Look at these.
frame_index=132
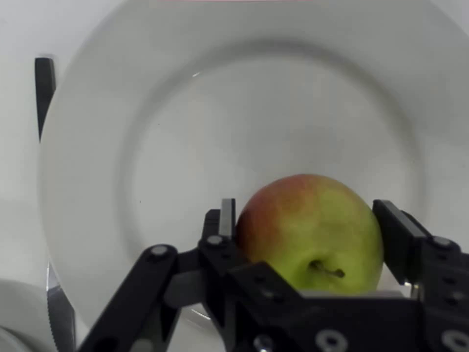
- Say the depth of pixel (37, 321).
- Estimated at 232mm.
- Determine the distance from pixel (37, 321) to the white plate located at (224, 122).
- The distance is about 188mm.
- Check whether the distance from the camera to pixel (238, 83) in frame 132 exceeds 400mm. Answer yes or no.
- No
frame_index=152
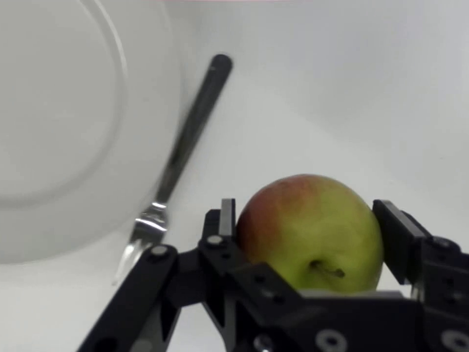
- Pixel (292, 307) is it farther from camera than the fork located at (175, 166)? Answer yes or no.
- No
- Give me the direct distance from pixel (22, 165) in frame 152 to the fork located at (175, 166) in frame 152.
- It's about 112mm.
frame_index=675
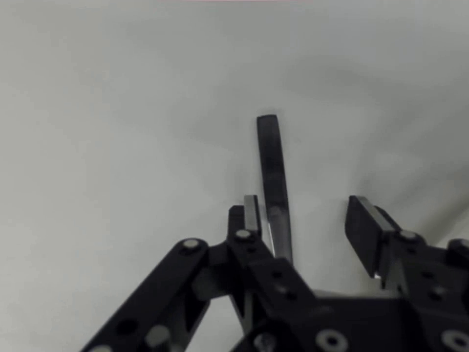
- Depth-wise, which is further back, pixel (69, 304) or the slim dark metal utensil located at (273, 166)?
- Probably pixel (69, 304).
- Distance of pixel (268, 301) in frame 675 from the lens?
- Looks like 83mm.
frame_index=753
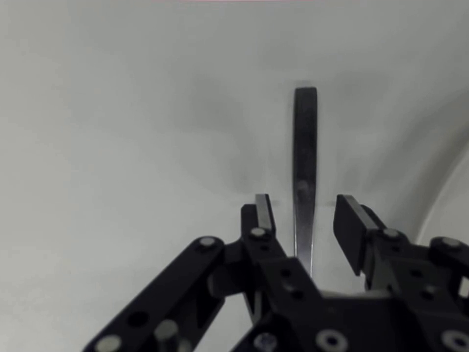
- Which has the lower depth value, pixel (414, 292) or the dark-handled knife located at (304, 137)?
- Should be pixel (414, 292).
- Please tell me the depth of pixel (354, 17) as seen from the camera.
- 146mm, roughly.
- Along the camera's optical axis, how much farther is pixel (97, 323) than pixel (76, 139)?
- Depth difference is 39mm.
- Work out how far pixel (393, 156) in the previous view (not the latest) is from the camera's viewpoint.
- Somewhere near 163mm.
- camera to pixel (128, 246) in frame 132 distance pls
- Roughly 212mm from the viewpoint.
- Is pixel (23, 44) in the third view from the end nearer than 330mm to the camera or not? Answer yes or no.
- Yes
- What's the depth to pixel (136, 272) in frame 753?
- Pixel (136, 272) in frame 753 sits about 192mm away.
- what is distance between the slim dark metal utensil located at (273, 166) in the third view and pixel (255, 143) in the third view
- That's roughly 15mm.
